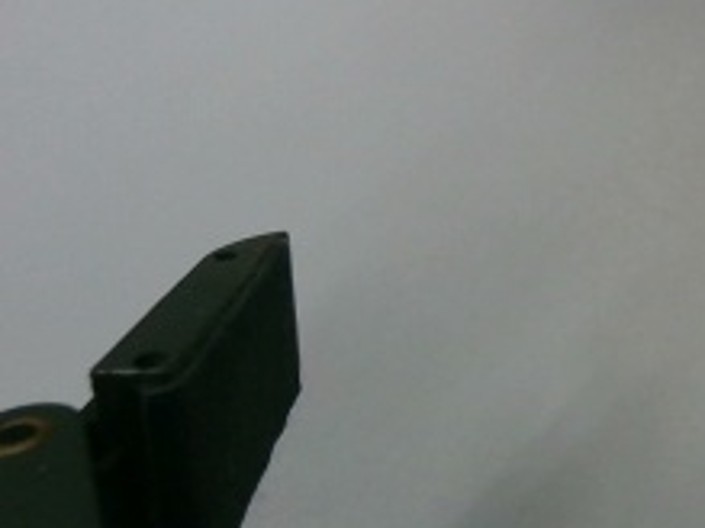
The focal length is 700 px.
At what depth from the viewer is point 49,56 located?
0.291 m

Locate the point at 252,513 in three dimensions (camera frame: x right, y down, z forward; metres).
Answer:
(-0.020, 0.053, 0.159)

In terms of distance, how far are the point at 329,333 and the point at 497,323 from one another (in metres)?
0.042

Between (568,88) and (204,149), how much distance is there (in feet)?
0.392

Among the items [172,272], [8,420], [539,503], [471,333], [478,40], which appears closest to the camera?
[8,420]

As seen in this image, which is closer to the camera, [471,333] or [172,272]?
[471,333]

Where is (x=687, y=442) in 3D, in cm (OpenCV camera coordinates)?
(7.1, 3.8, 14.1)

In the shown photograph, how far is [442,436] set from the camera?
15.7cm

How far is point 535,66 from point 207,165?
0.112m

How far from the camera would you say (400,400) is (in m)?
0.165

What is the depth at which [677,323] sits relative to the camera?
0.517 feet

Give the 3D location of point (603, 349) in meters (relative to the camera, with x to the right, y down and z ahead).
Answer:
(0.059, 0.020, 0.159)

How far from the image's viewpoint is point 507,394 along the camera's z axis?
15.9cm

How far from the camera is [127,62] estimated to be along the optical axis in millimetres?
277

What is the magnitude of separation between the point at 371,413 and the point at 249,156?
0.101 metres

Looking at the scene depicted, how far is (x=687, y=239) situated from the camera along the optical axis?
0.170 meters

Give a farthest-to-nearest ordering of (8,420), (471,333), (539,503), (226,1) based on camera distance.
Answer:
(226,1) → (471,333) → (539,503) → (8,420)

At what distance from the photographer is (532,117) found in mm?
211

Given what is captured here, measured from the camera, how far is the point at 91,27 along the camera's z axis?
29.9cm

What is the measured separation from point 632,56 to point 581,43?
0.061 feet

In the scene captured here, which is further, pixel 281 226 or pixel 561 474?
pixel 281 226

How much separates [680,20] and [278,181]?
0.480 ft

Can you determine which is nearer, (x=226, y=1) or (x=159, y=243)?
(x=159, y=243)
